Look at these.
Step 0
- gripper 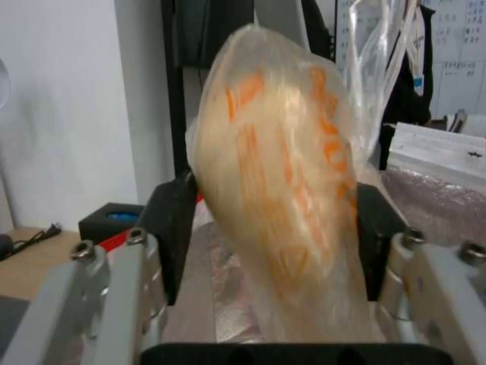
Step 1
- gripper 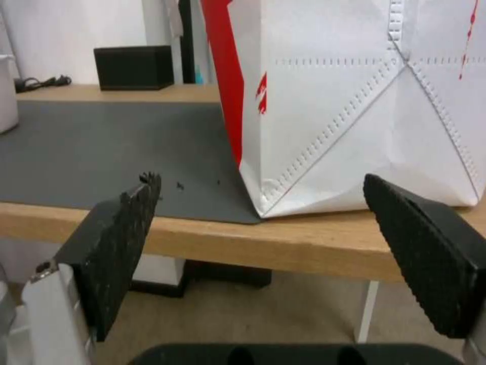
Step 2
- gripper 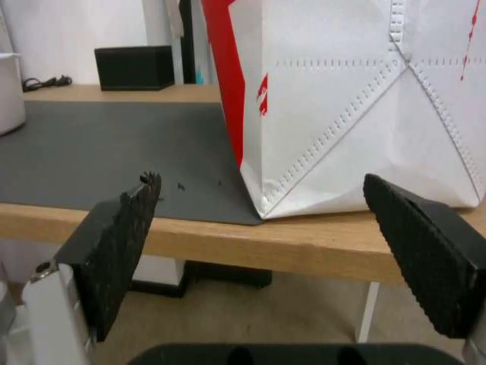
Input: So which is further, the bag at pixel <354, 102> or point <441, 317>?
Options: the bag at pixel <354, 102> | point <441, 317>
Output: the bag at pixel <354, 102>
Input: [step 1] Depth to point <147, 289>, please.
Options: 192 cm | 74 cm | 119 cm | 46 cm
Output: 119 cm
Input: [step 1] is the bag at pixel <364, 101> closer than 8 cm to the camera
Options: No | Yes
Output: No
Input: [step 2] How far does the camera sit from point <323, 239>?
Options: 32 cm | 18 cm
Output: 18 cm
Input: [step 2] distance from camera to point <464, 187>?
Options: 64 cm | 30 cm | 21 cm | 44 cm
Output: 21 cm
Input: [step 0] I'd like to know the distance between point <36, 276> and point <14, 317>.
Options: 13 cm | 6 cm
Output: 13 cm
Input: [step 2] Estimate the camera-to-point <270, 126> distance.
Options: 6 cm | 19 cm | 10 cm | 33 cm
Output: 19 cm
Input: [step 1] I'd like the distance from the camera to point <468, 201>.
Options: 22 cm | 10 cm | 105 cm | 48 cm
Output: 22 cm
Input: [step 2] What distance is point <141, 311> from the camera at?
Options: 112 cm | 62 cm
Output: 112 cm
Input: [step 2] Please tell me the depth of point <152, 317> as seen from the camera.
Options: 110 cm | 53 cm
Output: 110 cm
